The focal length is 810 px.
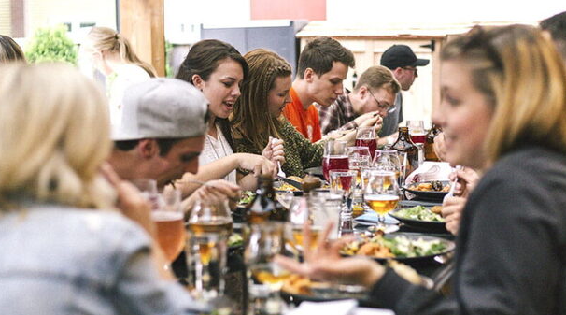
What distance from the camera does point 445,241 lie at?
7.92 feet

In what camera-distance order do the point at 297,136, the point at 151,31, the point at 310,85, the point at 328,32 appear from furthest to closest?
1. the point at 328,32
2. the point at 151,31
3. the point at 310,85
4. the point at 297,136

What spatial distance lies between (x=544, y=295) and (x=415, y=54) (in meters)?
7.34

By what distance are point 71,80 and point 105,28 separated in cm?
479

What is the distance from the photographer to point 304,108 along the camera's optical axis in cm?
576

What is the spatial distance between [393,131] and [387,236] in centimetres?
525

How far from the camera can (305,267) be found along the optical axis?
1.63m

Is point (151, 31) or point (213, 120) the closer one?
point (213, 120)

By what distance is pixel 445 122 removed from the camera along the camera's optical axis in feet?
5.56

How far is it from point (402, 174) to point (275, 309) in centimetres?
240

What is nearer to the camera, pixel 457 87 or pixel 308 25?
pixel 457 87

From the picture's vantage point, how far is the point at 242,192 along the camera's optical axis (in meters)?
3.55

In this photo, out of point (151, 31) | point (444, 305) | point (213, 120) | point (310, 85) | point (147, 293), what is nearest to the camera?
point (147, 293)

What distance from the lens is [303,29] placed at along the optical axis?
9851 mm

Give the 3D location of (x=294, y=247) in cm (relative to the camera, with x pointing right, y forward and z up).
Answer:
(3, 194, -21)

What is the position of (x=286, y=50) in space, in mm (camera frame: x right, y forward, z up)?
(39, 9766, 1286)

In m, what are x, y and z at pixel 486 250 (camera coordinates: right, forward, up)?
(0.38, 1.51, -0.17)

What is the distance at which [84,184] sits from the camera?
132cm

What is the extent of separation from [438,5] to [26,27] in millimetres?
5902

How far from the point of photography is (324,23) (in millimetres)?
9988

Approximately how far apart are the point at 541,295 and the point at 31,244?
2.98 feet

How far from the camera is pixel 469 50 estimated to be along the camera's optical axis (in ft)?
5.39

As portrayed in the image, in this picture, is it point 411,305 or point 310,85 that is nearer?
point 411,305
